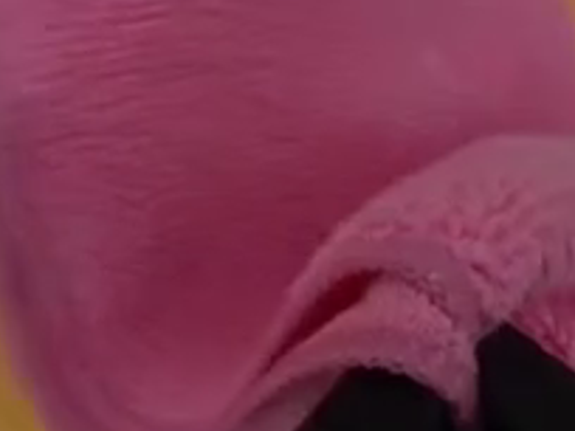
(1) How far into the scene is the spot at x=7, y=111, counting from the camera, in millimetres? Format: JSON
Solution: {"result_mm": 152}
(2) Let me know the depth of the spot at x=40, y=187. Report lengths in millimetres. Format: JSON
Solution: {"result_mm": 153}
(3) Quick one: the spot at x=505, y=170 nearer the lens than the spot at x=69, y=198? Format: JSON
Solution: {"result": true}
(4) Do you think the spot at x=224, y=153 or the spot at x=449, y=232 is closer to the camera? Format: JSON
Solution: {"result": "spot at x=449, y=232"}
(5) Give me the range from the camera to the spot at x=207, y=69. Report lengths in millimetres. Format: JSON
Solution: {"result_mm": 161}
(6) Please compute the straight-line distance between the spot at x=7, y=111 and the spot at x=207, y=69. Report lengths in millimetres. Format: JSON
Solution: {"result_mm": 34}
